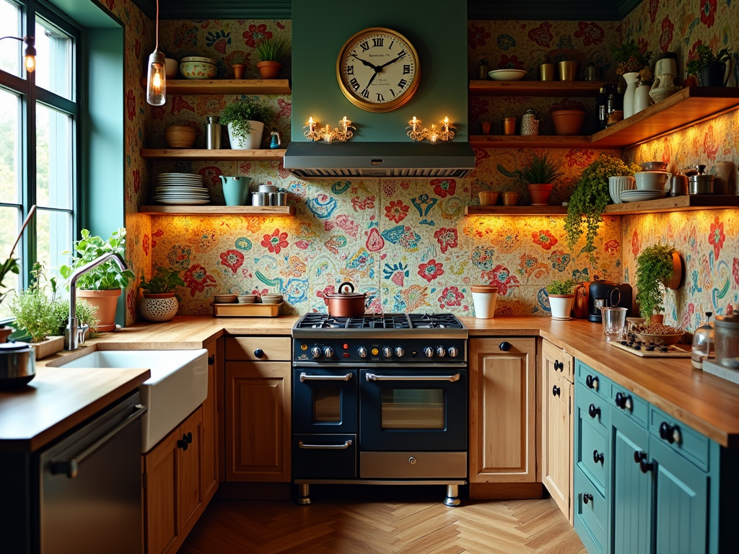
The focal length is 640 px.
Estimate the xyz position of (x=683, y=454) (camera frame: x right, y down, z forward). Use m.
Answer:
(0.90, 0.50, 1.83)

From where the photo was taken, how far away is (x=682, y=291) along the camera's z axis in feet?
10.3

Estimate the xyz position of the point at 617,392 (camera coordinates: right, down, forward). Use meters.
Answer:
(0.90, 0.42, 2.33)

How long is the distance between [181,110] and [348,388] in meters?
2.05

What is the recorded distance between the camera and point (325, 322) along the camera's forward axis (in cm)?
359

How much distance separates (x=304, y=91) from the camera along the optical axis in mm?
3645

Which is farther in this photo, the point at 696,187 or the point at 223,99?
the point at 223,99

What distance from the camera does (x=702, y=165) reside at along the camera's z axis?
2662mm

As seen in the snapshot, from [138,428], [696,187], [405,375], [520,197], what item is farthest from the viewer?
[520,197]

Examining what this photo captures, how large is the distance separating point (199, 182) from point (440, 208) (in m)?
1.50

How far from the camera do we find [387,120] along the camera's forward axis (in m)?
3.64

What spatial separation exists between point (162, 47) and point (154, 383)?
8.24ft

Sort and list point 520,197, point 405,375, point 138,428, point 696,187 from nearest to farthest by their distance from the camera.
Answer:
point 138,428 → point 696,187 → point 405,375 → point 520,197

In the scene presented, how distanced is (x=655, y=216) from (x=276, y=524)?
8.51 feet

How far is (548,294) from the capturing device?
4.00 m

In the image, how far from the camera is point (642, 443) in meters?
2.13

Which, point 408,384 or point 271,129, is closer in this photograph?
point 408,384

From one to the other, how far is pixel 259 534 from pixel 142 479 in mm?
1004

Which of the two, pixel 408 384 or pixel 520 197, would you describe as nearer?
pixel 408 384

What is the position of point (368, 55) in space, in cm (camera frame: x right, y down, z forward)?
(-1, -126, 364)

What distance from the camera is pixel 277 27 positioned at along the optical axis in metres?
4.02

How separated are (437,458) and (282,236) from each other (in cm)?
165

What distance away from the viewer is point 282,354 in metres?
3.44
